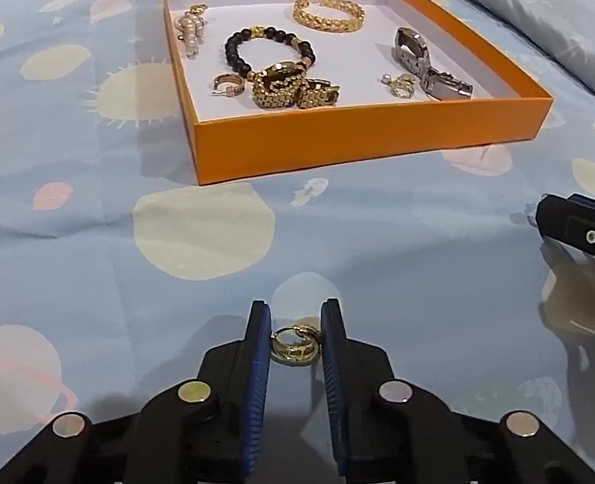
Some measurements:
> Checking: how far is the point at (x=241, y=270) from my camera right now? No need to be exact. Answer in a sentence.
The depth of the point at (x=241, y=270) is 15 cm.
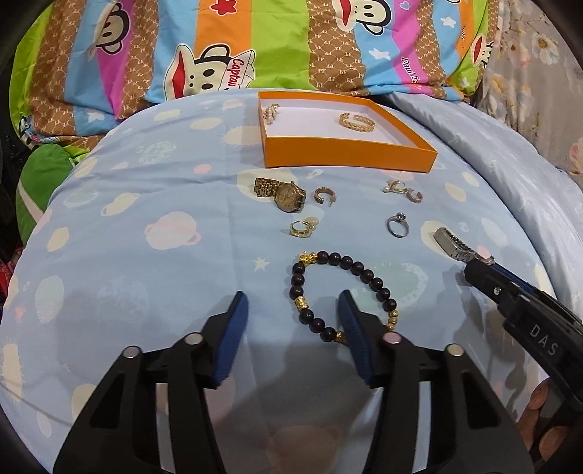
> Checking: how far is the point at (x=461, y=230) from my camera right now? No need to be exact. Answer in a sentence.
The depth of the point at (x=461, y=230) is 18 cm.
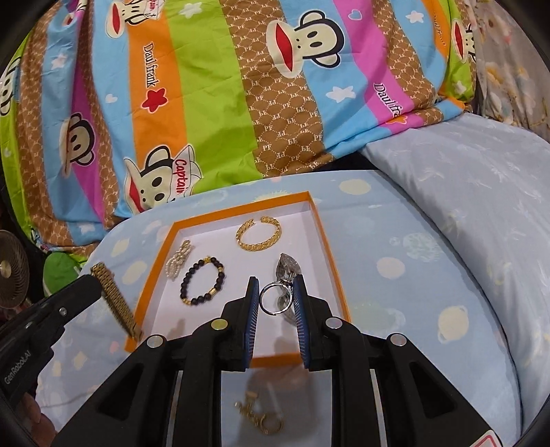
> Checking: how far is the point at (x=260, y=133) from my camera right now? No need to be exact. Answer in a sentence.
The depth of the point at (x=260, y=133) is 41 cm.
